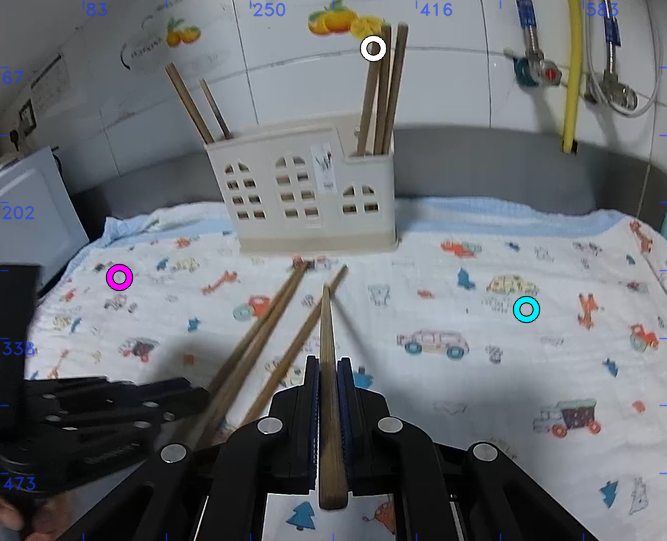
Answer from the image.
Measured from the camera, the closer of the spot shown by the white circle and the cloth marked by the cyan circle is the spot shown by the white circle.
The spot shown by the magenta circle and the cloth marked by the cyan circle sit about 50.9 cm from each other.
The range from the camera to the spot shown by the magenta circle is 37.9 cm.
